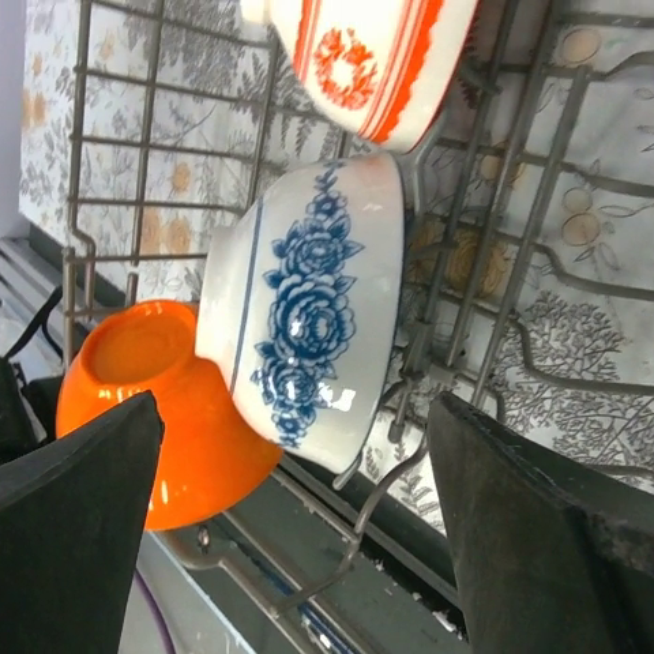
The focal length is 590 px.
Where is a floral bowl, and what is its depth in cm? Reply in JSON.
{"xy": [304, 265], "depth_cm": 17.2}
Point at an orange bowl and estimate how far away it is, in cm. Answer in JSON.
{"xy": [135, 357], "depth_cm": 25.2}
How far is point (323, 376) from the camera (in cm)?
17.3
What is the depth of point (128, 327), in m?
0.266
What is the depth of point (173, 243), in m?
0.391
